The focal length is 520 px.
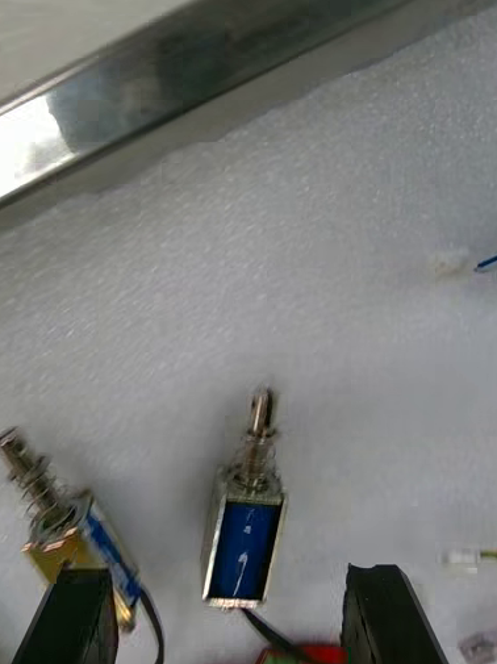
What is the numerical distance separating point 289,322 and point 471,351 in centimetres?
4.4

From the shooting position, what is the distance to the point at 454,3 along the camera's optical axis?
0.10 meters

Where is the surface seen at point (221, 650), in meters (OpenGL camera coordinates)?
(-0.008, -0.091, -0.145)

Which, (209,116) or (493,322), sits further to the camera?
(493,322)

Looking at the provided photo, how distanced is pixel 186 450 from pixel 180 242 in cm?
5.0

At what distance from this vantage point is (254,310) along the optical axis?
11.4cm

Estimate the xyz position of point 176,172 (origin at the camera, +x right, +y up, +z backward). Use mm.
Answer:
(-14, 32, -104)

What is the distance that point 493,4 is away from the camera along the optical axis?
100 mm

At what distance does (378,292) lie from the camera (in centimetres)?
11.6

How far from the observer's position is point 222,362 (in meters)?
0.12

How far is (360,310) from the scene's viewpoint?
117 millimetres

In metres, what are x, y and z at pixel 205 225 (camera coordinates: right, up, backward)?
(-0.009, 0.022, -0.108)

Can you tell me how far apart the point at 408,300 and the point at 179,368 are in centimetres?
5.4

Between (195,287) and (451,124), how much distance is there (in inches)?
2.45

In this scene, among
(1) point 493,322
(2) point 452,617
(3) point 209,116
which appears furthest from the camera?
(2) point 452,617

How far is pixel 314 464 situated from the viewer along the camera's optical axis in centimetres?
12.9

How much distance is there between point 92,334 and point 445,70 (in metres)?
0.09

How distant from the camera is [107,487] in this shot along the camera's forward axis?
0.408 feet

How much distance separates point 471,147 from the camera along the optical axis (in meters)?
0.11

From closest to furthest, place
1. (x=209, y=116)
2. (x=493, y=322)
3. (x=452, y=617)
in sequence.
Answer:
(x=209, y=116)
(x=493, y=322)
(x=452, y=617)

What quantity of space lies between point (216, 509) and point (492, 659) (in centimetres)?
10.4

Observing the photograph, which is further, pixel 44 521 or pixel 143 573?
pixel 143 573

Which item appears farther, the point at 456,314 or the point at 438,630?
the point at 438,630
